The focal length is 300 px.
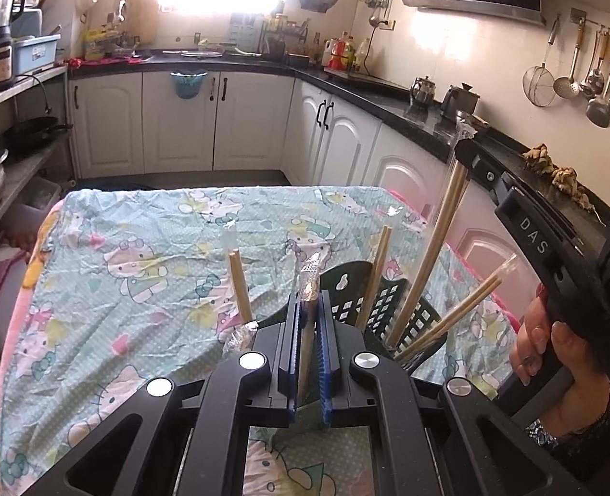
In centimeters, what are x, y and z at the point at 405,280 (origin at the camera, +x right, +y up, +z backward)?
(10.4, -3.5, -29.4)

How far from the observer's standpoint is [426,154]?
718 mm

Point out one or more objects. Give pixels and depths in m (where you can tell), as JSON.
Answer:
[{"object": "black perforated utensil holder", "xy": [389, 300], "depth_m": 0.299}, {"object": "cartoon-print cloth", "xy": [121, 264], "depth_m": 0.378}, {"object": "black counter", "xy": [400, 100]}]

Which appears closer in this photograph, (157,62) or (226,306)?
(226,306)

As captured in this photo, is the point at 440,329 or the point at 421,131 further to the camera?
the point at 421,131

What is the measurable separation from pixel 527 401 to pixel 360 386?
166 millimetres

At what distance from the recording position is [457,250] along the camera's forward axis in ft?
2.16

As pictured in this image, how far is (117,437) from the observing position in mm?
47

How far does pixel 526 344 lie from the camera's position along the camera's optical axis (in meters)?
0.14

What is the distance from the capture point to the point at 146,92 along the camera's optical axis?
3.933 ft

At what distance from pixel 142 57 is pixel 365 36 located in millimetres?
1451

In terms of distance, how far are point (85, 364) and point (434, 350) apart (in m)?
0.37

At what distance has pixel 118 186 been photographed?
138.4 cm

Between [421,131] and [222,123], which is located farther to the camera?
[222,123]

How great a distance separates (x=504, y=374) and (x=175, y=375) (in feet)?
1.47

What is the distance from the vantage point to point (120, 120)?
1233 millimetres

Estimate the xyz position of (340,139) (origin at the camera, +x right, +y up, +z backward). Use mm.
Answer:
(143, 429, -1122)

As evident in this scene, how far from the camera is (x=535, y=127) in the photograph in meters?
0.81
